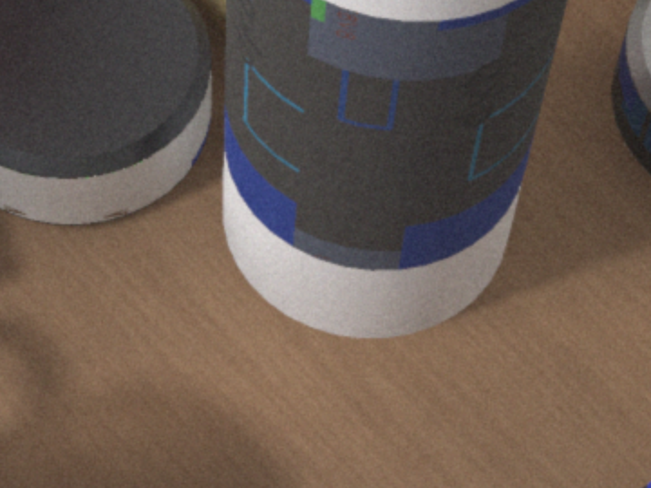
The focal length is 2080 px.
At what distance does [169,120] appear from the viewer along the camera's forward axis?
0.612 metres

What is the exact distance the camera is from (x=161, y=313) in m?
0.618

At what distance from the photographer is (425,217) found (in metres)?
0.562

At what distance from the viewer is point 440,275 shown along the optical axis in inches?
23.39

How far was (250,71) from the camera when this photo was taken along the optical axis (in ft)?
1.762

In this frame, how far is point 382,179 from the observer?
0.543 metres

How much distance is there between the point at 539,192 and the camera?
2.123 feet
